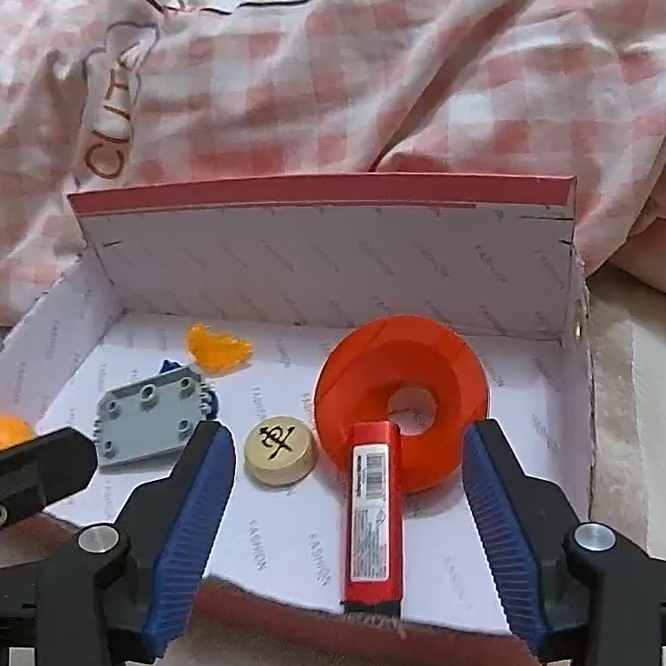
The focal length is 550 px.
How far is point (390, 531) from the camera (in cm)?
17.4
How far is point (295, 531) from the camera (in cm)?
20.2
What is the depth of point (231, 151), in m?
0.281
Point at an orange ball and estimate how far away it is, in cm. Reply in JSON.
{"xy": [1, 431], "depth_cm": 22.1}
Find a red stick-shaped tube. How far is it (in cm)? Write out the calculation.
Location: (372, 503)
Edge pixels: (346, 518), (402, 518)
Size in the image = 402 - 346 = 56 px
Physical size ≈ 1.9 cm
Distance = focal length × physical size / size in the image = 550 × 1.9 / 56 = 18.7 cm
